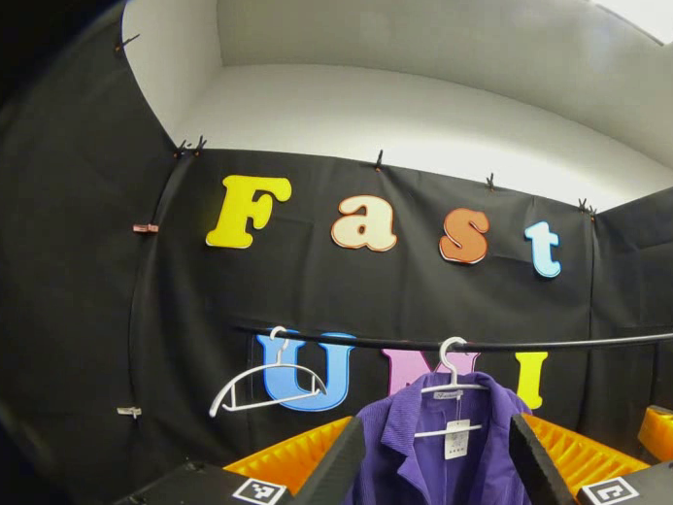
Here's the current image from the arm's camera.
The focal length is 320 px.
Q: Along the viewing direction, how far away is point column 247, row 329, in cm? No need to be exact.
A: 72 centimeters.
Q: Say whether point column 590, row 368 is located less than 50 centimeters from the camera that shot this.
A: No.
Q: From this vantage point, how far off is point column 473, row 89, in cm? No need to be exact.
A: 190 centimeters.
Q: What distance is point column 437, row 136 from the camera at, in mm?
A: 1701 millimeters.
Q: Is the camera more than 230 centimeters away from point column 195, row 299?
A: No.
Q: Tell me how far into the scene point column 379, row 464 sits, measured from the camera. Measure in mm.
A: 379 millimeters.
